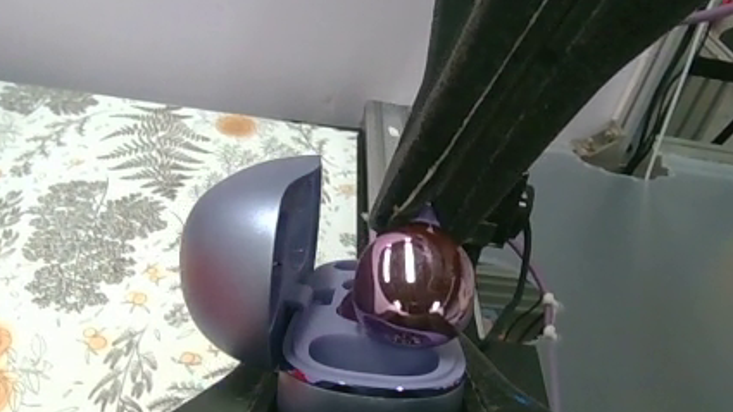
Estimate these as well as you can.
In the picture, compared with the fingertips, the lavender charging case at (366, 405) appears lower.
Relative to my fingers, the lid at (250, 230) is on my left.
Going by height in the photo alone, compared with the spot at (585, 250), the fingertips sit lower.
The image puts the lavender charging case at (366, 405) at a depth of 8.8 centimeters.
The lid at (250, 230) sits 8.9 centimeters from the camera.
